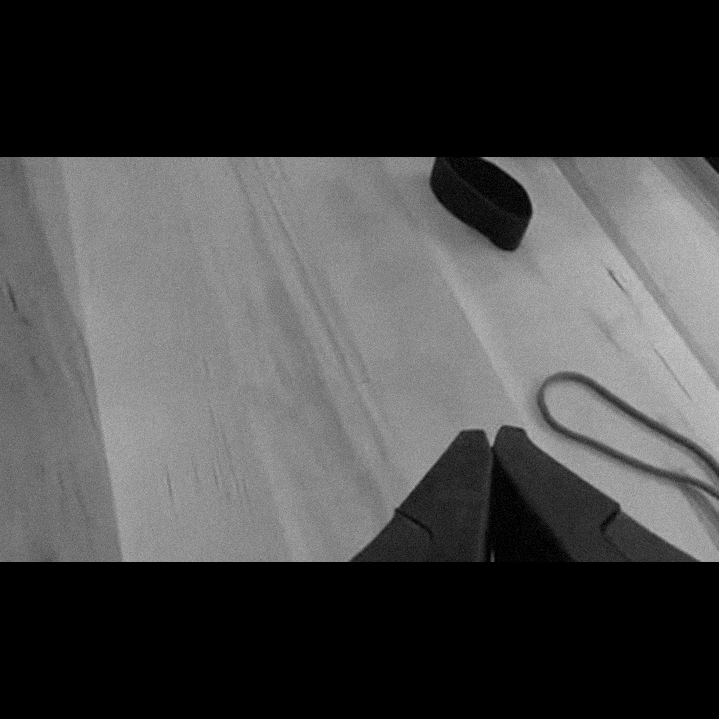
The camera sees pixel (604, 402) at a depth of 0.236 m.
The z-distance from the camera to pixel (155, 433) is 0.211 m.
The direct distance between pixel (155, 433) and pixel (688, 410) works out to 0.192 m.
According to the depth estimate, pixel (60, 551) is 0.189 m from the camera.
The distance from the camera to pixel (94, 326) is 0.232 m.
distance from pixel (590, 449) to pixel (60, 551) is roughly 0.169 m
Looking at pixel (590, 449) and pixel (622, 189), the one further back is pixel (622, 189).
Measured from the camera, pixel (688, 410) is 0.237 m away.
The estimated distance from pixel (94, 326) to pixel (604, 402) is 0.185 m.
